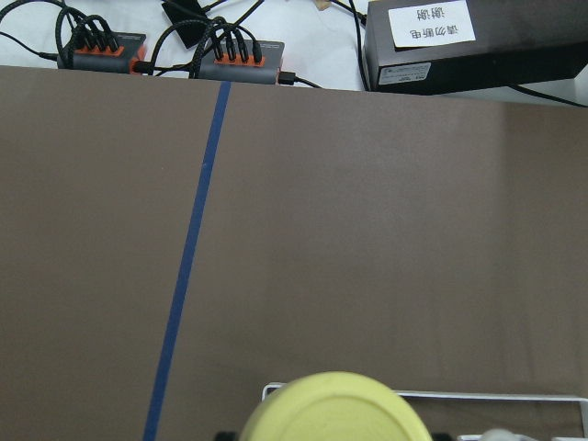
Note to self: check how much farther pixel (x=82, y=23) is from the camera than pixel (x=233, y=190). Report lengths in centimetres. About 8.4 centimeters further away.
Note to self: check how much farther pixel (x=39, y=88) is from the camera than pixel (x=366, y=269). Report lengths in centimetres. About 7.2 centimeters further away.
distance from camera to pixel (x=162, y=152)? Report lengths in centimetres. 38.1 centimeters or so.
